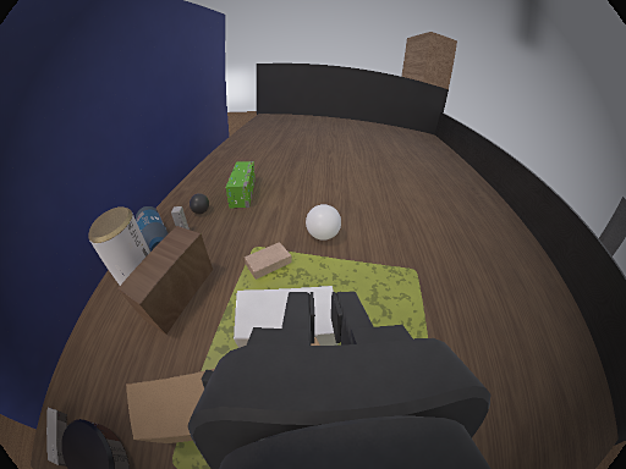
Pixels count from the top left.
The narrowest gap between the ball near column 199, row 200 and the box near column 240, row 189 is 0.037 meters.
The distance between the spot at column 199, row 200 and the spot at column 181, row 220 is 0.060 meters.
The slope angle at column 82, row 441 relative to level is 0°.
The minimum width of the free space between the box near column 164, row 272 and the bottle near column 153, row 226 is 0.038 meters.
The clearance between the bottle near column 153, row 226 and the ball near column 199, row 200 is 0.060 meters.
